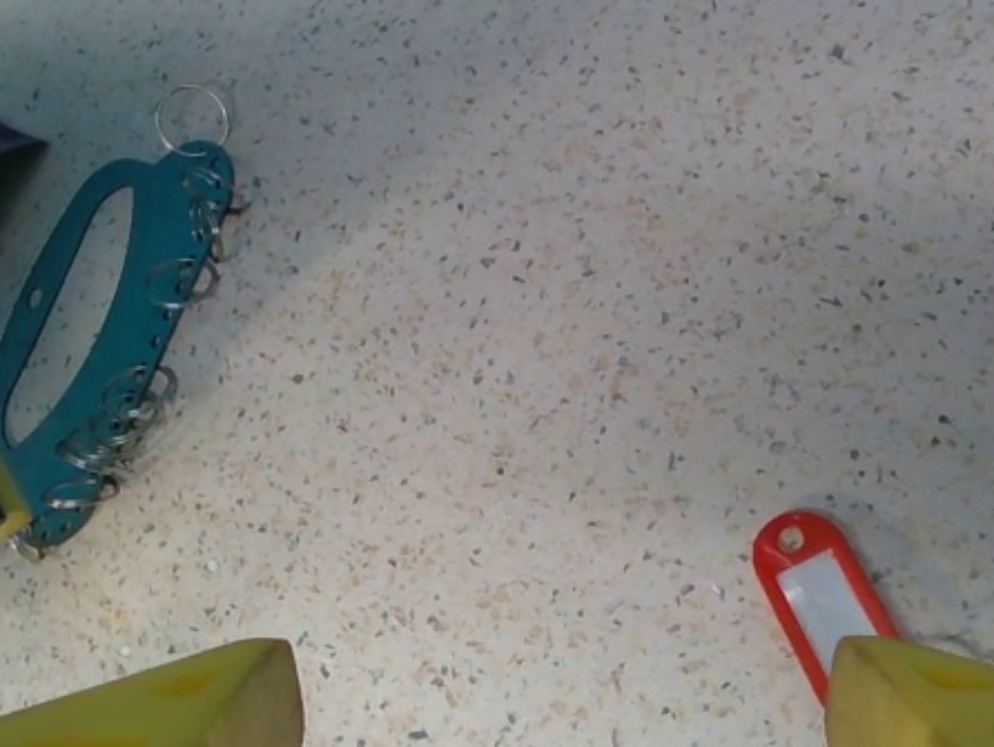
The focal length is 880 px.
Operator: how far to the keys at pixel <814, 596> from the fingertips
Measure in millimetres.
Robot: Approximately 123 mm.
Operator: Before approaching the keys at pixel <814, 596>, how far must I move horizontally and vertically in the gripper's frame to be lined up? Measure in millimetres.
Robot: Right: 59 mm; down: 64 mm.
